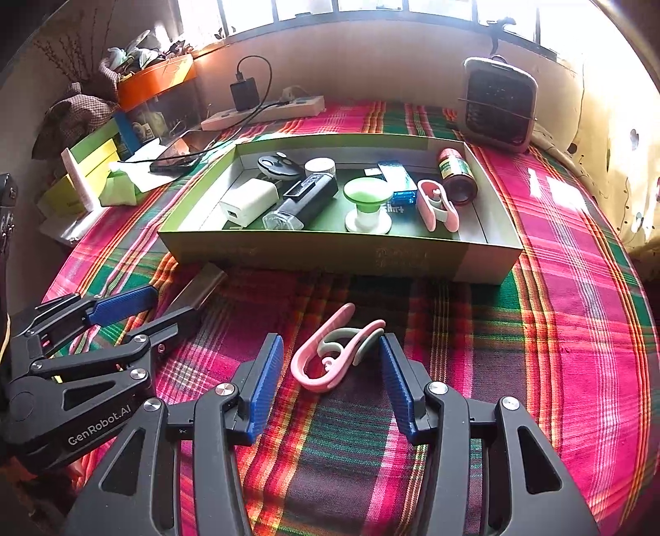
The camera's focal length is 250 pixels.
So how far is the brown bottle near (456, 175) from the spot at pixel (175, 104)?
A: 67 cm
B: 145 cm
=> A: 67 cm
What is the depth value of the green box near (330, 252)?
A: 9 cm
B: 14 cm
=> B: 14 cm
Can you tell if the pink clip near (330, 355) is closer to the camera than the brown bottle near (456, 175)?
A: No
B: Yes
=> B: Yes
camera to the small heater near (499, 103) longer than camera to the spot at pixel (175, 104)?
A: No
B: Yes
=> A: No
Camera-to-spot at pixel (185, 294) range?
A: 42 cm
B: 25 cm
C: 15 cm
D: 9 cm
=> C: 15 cm
Is the spot at pixel (284, 179) further away from the camera than the spot at pixel (514, 156)?
A: Yes
B: No
=> B: No
